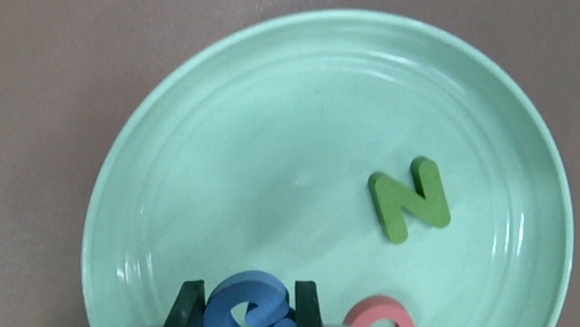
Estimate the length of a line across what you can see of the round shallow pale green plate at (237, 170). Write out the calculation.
True size ≈ 18.6 cm
Edge pixels: (102, 169), (571, 218)
Size in pixels = √((571 − 102)² + (218 − 169)²) = 472 px
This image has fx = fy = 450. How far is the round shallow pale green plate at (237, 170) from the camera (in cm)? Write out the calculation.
Distance from the camera = focal length × true size ÷ size in pixels = 450 × 18.6 ÷ 472 = 17.7 cm
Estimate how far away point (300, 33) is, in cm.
16.7
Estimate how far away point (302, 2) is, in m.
0.186
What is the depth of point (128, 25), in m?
0.180
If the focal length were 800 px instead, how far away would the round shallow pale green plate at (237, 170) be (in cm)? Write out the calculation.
Distance from the camera = focal length × true size ÷ size in pixels = 800 × 18.6 ÷ 472 = 31.5 cm
